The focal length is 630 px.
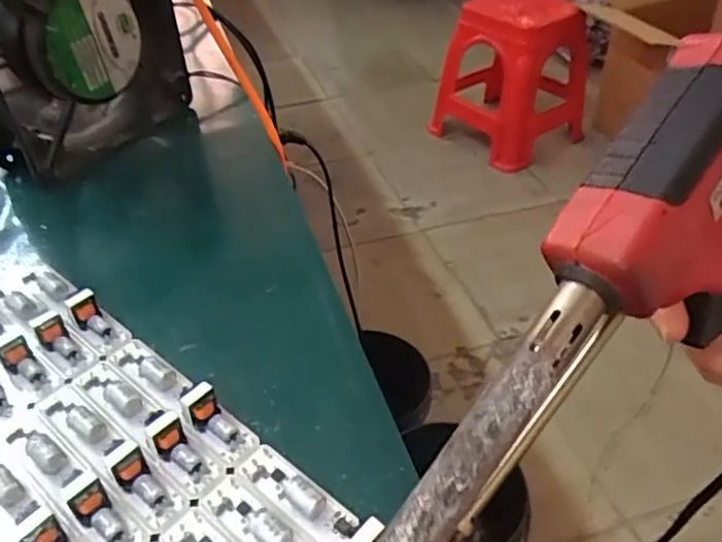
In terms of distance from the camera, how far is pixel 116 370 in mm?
240

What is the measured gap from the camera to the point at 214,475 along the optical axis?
206 millimetres

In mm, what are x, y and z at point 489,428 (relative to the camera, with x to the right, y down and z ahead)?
(31, 38, 155)

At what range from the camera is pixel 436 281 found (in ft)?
4.616

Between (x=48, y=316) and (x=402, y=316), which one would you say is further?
(x=402, y=316)

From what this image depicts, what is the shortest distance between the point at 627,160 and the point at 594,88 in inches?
70.48

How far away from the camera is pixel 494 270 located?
55.57 inches

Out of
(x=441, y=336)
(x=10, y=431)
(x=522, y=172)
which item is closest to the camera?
(x=10, y=431)

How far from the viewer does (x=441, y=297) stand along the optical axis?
135.9cm

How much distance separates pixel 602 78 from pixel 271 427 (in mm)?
1839

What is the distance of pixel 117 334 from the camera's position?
25.3 cm

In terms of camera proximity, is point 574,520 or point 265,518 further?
point 574,520

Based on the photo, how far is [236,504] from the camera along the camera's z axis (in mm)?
198

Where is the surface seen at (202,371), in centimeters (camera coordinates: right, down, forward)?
(-6.2, 3.9, 24.3)

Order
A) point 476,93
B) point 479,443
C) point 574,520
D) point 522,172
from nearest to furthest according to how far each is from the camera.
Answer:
1. point 479,443
2. point 574,520
3. point 522,172
4. point 476,93

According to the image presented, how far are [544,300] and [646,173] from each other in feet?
4.092

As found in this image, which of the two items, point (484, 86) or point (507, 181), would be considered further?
point (484, 86)

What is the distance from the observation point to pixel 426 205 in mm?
1661

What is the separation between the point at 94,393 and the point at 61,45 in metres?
0.200

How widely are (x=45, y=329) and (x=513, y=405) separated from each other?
18.7cm

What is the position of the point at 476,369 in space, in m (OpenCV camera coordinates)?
(0.222, 0.190, 1.220)

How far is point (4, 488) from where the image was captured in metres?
0.194

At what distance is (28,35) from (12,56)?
0.067 feet
